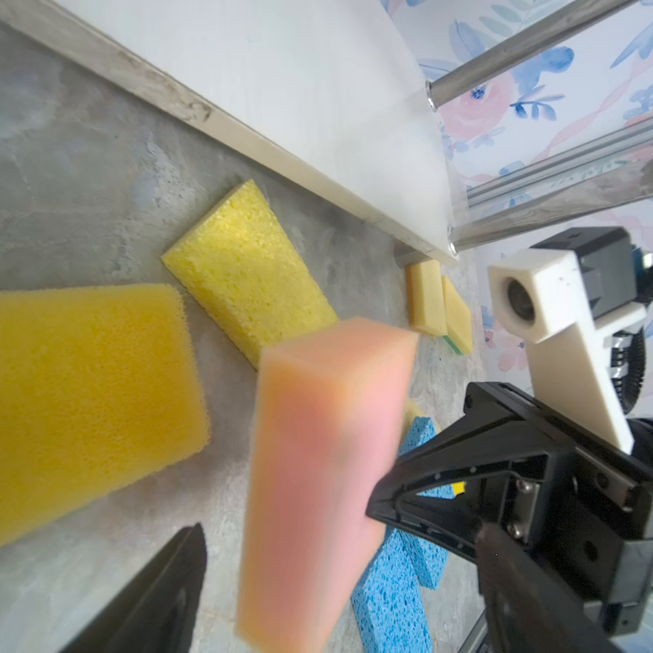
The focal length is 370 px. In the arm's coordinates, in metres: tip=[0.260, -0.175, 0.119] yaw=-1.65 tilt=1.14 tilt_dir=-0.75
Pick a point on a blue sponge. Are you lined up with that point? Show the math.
Blue sponge: at (387, 602)
Going straight down, the gripper lands at: (244, 534)
Offset right in the image ≈ 0.200 m
Offset up in the image ≈ -0.073 m
Image right, in the arm's axes = (cos(yaw), sin(yaw)) = (cos(-1.65), sin(-1.65)) = (-0.079, -0.997)
Image up, in the arm's axes = (-sin(yaw), cos(yaw)) = (0.997, -0.079)
Move = offset right * image right + offset up * image up = 0.200 * (-0.079, -0.997) + (-0.073) * (0.997, -0.079) = (-0.089, -0.194) m
Goal = tip + move = (0.260, -0.175) + (-0.089, -0.194) = (0.171, -0.369) m
Distance to move = sqrt((-0.089)^2 + (-0.194)^2) = 0.213 m
Lined up (within 0.02 m)? 0.213 >= 0.02, so no
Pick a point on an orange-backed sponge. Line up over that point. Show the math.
Orange-backed sponge: at (6, 404)
Going straight down, the gripper lands at: (244, 534)
Offset right in the image ≈ -0.054 m
Offset up in the image ≈ 0.036 m
Image right, in the arm's axes = (cos(yaw), sin(yaw)) = (cos(-1.65), sin(-1.65)) = (-0.079, -0.997)
Image up, in the arm's axes = (-sin(yaw), cos(yaw)) = (0.997, -0.079)
Move = offset right * image right + offset up * image up = -0.054 * (-0.079, -0.997) + 0.036 * (0.997, -0.079) = (0.040, 0.051) m
Goal = tip + move = (0.260, -0.175) + (0.040, 0.051) = (0.300, -0.124) m
Distance to move = sqrt(0.040^2 + 0.051^2) = 0.065 m
Lined up to begin with (within 0.02 m)? 0.065 >= 0.02, so no
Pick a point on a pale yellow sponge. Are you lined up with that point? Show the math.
Pale yellow sponge: at (235, 262)
Going straight down, the gripper lands at: (244, 534)
Offset right in the image ≈ 0.029 m (as if seen from straight overhead; perspective puts the point's pixel left of the landing spot)
Offset up in the image ≈ 0.121 m
Image right, in the arm's axes = (cos(yaw), sin(yaw)) = (cos(-1.65), sin(-1.65)) = (-0.079, -0.997)
Image up, in the arm's axes = (-sin(yaw), cos(yaw)) = (0.997, -0.079)
Move = offset right * image right + offset up * image up = 0.029 * (-0.079, -0.997) + 0.121 * (0.997, -0.079) = (0.118, -0.038) m
Goal = tip + move = (0.260, -0.175) + (0.118, -0.038) = (0.378, -0.213) m
Distance to move = sqrt(0.118^2 + (-0.038)^2) = 0.124 m
Lined up (within 0.02 m)? 0.124 >= 0.02, so no
